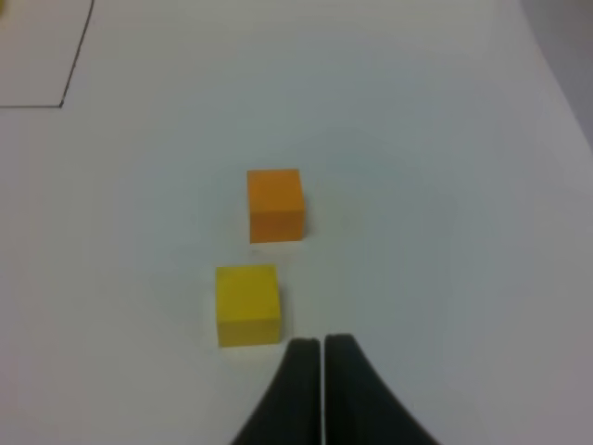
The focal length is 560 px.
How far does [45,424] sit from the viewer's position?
13.34 inches

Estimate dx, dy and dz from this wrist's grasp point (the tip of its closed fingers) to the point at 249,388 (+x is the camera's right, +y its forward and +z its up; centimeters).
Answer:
(-3.4, 24.3, -7.6)

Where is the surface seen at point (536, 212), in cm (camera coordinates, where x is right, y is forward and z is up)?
(20.2, 48.2, 0.9)

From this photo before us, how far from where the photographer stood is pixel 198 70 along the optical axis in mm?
560

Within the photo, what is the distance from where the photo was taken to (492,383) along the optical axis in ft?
1.250

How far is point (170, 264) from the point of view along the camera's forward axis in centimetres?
41.7

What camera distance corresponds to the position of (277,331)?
369 millimetres

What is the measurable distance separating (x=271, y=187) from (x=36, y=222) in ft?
0.588

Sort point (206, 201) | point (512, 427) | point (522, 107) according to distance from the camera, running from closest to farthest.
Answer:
point (512, 427) < point (206, 201) < point (522, 107)

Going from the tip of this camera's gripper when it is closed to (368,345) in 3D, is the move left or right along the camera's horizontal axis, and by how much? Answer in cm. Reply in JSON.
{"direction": "right", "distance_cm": 4.6}

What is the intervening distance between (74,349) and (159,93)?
263 millimetres

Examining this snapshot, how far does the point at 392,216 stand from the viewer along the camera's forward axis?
466mm

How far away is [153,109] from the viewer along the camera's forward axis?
52.0 centimetres

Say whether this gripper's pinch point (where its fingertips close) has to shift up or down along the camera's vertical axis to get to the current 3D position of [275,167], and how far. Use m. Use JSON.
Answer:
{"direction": "up", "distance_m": 0.078}

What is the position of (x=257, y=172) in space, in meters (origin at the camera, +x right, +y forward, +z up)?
(-0.032, 0.428, 0.038)

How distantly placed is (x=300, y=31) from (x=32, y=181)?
32.2 centimetres

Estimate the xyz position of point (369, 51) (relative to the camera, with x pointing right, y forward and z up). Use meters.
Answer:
(0.075, 0.607, 0.184)

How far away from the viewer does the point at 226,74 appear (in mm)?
561

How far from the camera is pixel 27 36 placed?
0.569 m

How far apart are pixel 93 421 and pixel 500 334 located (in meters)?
0.277

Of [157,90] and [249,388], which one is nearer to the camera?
[249,388]

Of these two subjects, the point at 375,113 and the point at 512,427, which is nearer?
the point at 512,427

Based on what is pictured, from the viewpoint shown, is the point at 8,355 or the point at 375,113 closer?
the point at 8,355

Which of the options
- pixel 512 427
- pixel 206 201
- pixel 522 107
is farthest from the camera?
pixel 522 107

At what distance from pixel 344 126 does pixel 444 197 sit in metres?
0.116

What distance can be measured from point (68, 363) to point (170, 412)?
74mm

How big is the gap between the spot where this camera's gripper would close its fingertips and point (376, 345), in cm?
28.1
